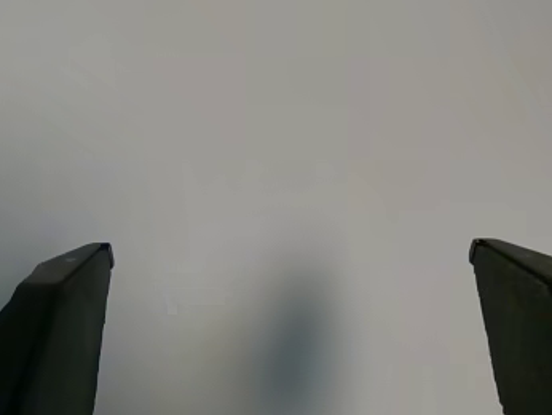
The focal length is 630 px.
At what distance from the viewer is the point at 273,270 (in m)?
0.17

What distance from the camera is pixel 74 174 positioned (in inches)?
6.31

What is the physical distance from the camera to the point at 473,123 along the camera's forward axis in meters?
0.20

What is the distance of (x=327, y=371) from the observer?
163 mm

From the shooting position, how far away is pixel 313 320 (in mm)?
166

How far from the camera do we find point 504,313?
0.11 metres

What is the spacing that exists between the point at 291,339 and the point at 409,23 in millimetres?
109

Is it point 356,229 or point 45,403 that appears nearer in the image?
point 45,403

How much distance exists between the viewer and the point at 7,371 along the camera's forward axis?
78 mm

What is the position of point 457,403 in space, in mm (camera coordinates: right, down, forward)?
(49, 53, 170)

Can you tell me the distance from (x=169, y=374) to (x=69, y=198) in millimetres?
51

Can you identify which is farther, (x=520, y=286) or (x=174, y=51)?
(x=174, y=51)

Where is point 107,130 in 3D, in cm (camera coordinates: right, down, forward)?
(-4.5, -2.0, 16.7)

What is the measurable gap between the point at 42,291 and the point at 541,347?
0.07m

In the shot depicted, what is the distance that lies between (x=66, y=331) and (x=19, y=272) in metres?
0.06

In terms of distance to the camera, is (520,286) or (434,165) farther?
(434,165)

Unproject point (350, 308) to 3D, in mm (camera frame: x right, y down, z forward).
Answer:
(20, 27, 170)

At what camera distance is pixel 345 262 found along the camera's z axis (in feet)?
0.57

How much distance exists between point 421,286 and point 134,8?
0.11 meters

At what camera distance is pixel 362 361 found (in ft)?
0.55

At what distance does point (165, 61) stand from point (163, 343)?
0.08 m
